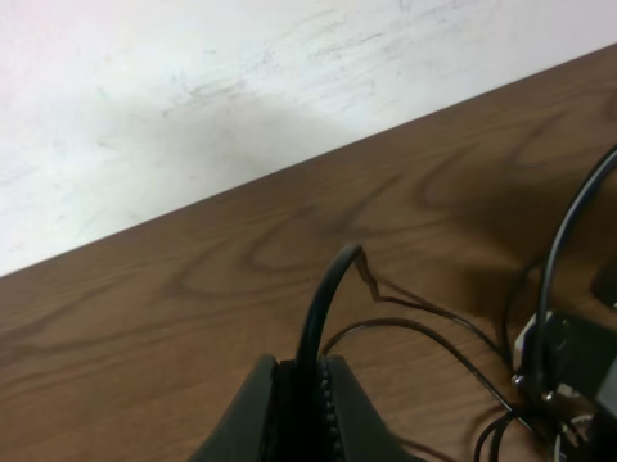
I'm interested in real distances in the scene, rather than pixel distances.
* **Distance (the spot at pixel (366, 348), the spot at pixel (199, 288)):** 7.5 inches.
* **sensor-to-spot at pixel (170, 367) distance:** 16.7 inches.
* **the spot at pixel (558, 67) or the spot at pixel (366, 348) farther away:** The spot at pixel (558, 67).
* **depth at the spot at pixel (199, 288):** 18.0 inches.
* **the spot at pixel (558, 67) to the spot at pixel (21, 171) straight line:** 24.2 inches.
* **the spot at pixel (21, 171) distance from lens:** 15.4 inches.
